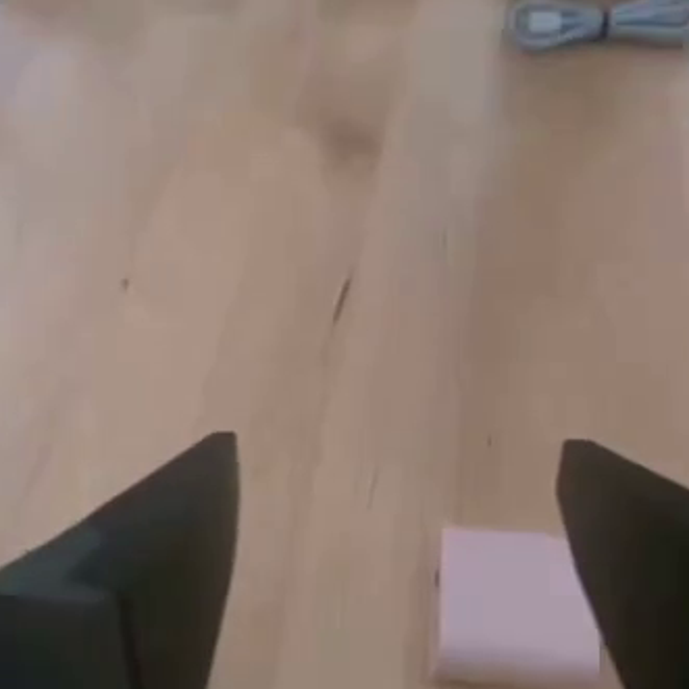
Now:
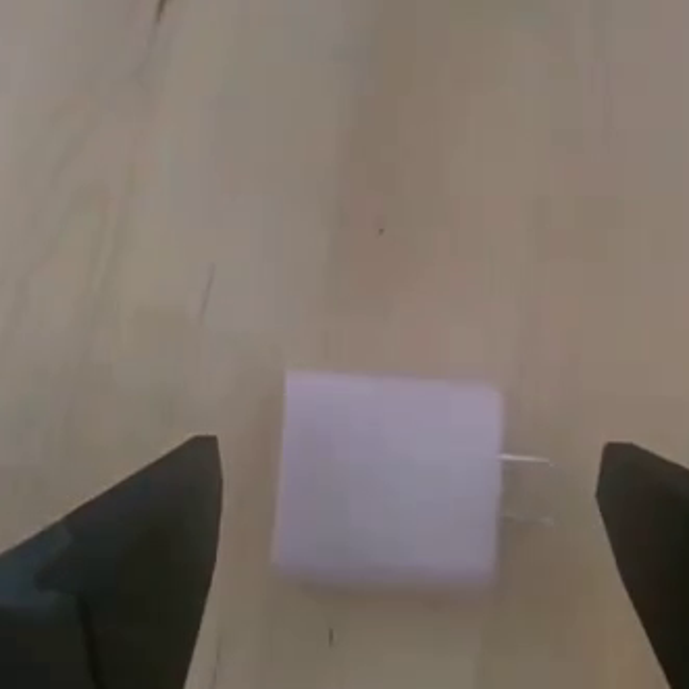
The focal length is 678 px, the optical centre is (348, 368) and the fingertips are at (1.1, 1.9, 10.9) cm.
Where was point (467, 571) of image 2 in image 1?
[579, 661]
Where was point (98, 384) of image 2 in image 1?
[307, 550]
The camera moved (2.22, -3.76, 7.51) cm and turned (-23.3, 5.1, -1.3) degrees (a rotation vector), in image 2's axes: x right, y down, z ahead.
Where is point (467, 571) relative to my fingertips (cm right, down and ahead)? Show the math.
Same point in image 1: (579, 661)
Lens distortion: small
Without the rotation = (579, 661) rotated by (23.3, -5.1, 1.3) degrees = (494, 369)
Parallax in y = 369 - 571 = -202 px
Pixels from centre = 369 - 368 = 1 px
Depth = (focal length × move down - pixels from centre × move ahead) / parallax = (678 × (-3.76) - 1 × 7.51) / (-202) = (-2549.28 - 7.51) / (-202) = -2556.79 / (-202) = 12.7 cm
Right of the camera = (x - centre x) × depth / focal length = (467 - 348) × 12.7 / 678 = 2.2 cm
Down from the camera = (y - centre y) × depth / focal length = (571 - 368) × 12.7 / 678 = 3.8 cm
Offset = (right, down, depth) - fingertips = (2.2, 3.8, 12.7) - (1.1, 1.9, 10.9) = (1.1, 1.9, 1.8) cm
Between the fingers? no
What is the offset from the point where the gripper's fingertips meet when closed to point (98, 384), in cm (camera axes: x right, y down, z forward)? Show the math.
Same point in image 1: (307, 550)
Lens distortion: small
Without the rotation = (307, 550) rotated by (23.3, -5.1, 1.3) degrees = (246, 268)
Parallax in x = 246 - 98 = 148 px
Pixels from centre = 246 - 348 = -102 px
Depth = (focal length × move right - pixels from centre × move ahead) / parallax = (678 × 2.22 - (-102) × 7.51) / 148 = (1505.16 - (-766.02)) / 148 = 2271.18 / 148 = 15.3 cm
Right of the camera = (x - centre x) × depth / focal length = (98 - 348) × 15.3 / 678 = -5.6 cm
Down from the camera = (y - centre y) × depth / focal length = (384 - 368) × 15.3 / 678 = 0.4 cm
Offset = (right, down, depth) - fingertips = (-5.6, 0.4, 15.3) - (1.1, 1.9, 10.9) = (-6.7, -1.5, 4.4) cm
Between the fingers? no
